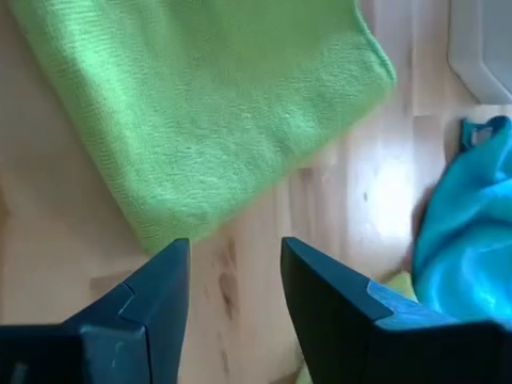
Where, right or left, would the teal microfiber towel at [479, 241] be in a left-right mirrored copy of the picture?
(a) left (b) right
-> (a) left
Suppose you trimmed away the right half of the picture. Would most of the teal microfiber towel at [479, 241] remain?
(a) no (b) yes
-> (a) no
